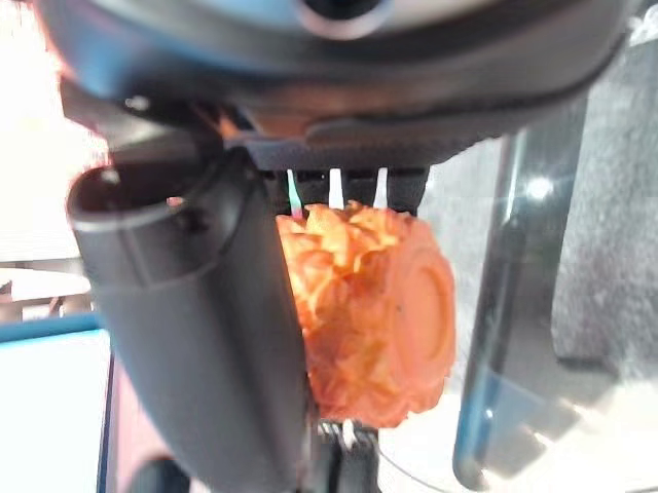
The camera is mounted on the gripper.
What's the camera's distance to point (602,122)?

20.3 cm

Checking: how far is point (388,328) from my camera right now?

8.4 cm

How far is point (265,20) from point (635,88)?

25.6 cm

